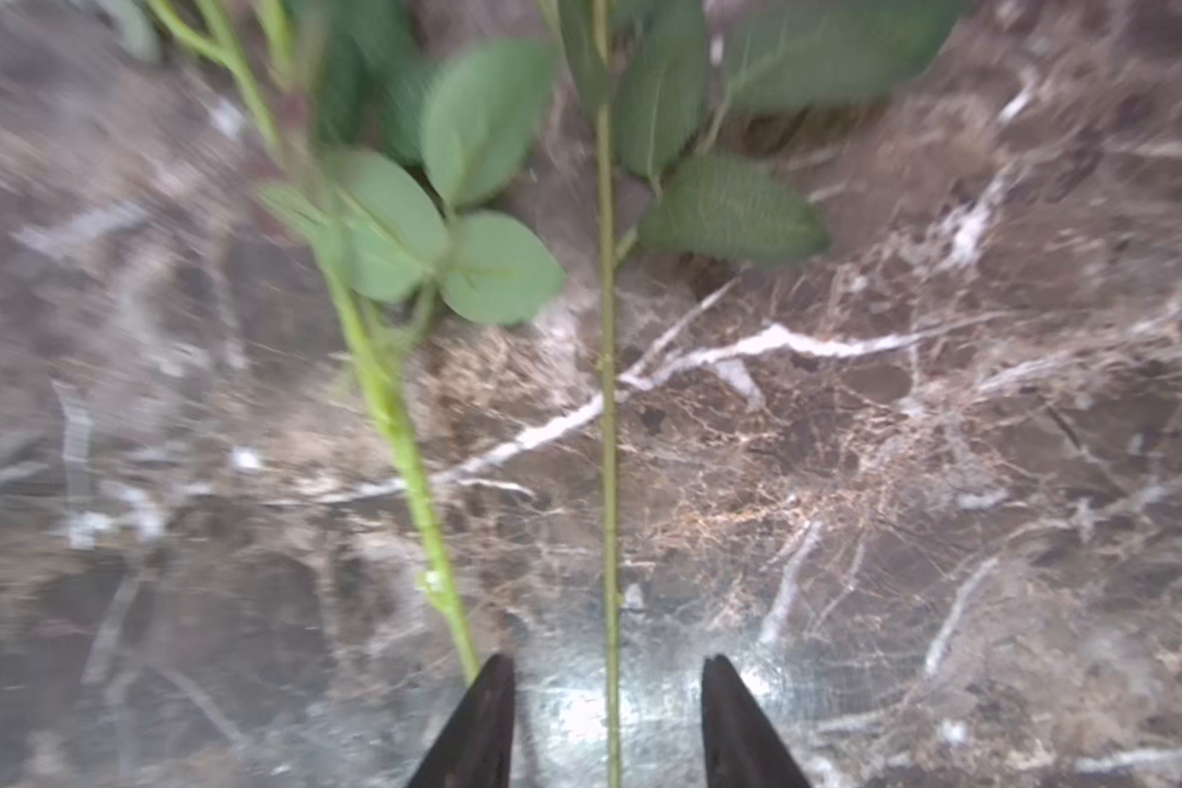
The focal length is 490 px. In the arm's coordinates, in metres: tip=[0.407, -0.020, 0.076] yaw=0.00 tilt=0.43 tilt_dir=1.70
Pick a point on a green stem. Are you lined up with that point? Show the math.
Green stem: at (610, 627)
Spot straight below the gripper: (617, 558)
Offset right in the picture ≈ -0.002 m
Offset up in the picture ≈ -0.023 m
Picture right, in the arm's axes = (cos(yaw), sin(yaw)) = (cos(0.00), sin(0.00)) = (1.000, 0.000)
Picture up, in the arm's axes = (-sin(yaw), cos(yaw)) = (0.000, 1.000)
Move = offset right × picture right + offset up × picture up = -0.002 × (1.000, 0.000) + (-0.023) × (0.000, 1.000) = (-0.002, -0.023) m
New position = tip + move = (0.407, -0.020) + (-0.002, -0.023) = (0.405, -0.043) m
Length of the move = √((-0.002)² + (-0.023)²) = 0.023 m
Lined up (within 0.02 m)? 0.023 ≥ 0.02, so no
